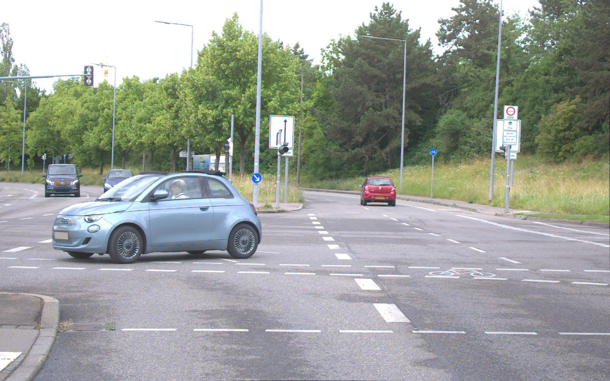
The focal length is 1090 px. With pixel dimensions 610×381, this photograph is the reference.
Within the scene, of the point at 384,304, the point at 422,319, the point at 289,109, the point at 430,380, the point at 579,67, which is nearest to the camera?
the point at 430,380

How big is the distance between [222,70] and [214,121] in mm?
3818

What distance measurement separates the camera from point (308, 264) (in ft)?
59.4

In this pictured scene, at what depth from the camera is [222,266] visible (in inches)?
687

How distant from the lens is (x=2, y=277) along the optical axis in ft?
49.3

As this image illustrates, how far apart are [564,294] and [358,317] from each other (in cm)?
366

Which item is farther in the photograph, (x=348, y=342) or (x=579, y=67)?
(x=579, y=67)

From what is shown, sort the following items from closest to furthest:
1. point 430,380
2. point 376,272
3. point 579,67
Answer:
point 430,380, point 376,272, point 579,67

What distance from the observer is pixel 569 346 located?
9.69 m

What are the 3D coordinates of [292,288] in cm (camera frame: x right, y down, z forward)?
(-13, 132, 1418)

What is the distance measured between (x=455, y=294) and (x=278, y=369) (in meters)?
5.65

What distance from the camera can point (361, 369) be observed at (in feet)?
27.7

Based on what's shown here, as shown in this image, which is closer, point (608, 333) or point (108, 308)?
point (608, 333)

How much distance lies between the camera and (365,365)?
8.58 metres

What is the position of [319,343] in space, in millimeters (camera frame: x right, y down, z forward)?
(148, 1369, 9577)

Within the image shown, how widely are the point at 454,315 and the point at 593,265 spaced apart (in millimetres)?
7979

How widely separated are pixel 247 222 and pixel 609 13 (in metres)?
55.7

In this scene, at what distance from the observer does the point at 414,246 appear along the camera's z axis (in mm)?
23851

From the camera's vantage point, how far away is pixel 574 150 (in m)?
71.5

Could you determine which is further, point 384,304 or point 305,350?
point 384,304

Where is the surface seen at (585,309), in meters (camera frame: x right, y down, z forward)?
(3.20, 1.38, 12.35)

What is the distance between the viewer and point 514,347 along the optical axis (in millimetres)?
9607

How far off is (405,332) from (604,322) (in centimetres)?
233
